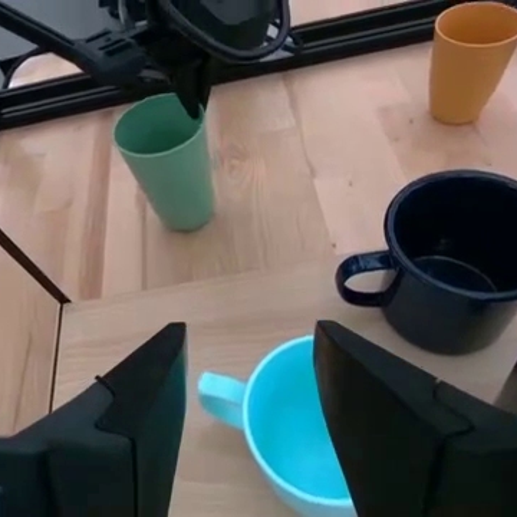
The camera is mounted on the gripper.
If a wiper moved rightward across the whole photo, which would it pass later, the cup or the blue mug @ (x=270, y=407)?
the blue mug
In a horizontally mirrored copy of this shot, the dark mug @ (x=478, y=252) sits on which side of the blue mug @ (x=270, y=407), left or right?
left
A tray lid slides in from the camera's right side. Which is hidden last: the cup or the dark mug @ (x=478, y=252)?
the cup
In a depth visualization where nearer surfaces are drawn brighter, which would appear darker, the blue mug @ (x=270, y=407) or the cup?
the cup
